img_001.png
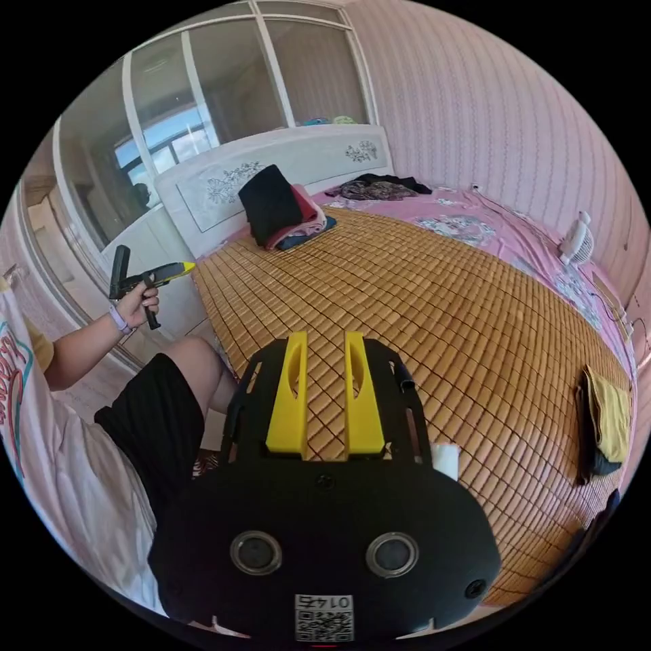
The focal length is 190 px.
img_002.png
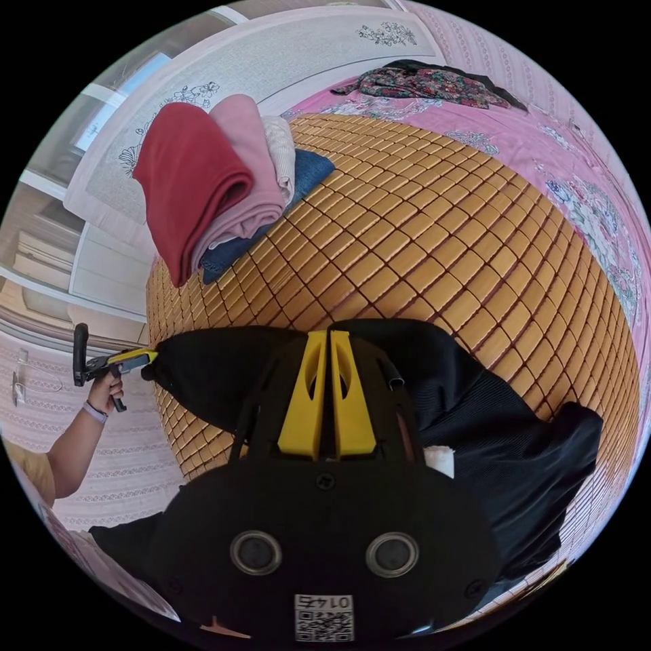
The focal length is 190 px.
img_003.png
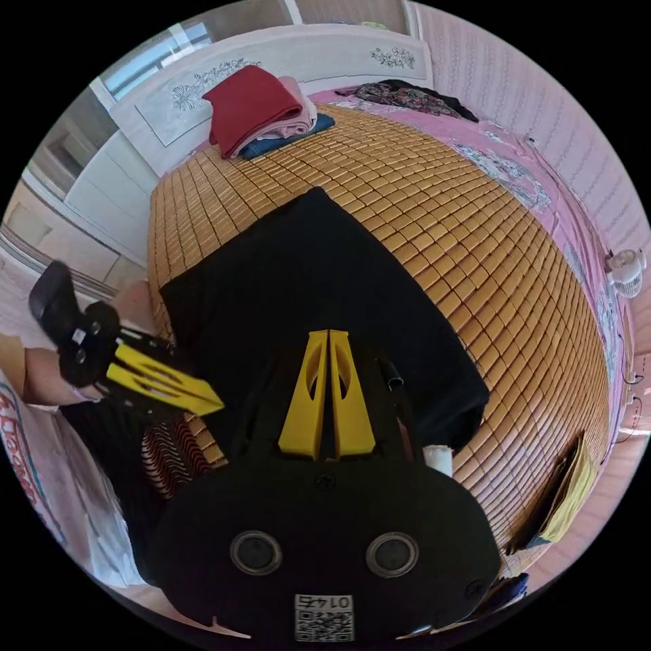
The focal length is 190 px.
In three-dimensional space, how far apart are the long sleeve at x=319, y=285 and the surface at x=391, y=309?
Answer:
Around 3 inches
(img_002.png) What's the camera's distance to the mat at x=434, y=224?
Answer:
Around 6 inches
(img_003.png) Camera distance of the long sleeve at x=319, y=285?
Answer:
Around 8 inches
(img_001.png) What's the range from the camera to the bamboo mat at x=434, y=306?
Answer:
Around 14 inches
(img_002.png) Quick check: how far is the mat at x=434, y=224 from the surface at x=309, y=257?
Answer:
Around 5 inches
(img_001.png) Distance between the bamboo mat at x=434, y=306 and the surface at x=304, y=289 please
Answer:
Around 12 inches
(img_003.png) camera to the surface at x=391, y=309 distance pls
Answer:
Around 8 inches
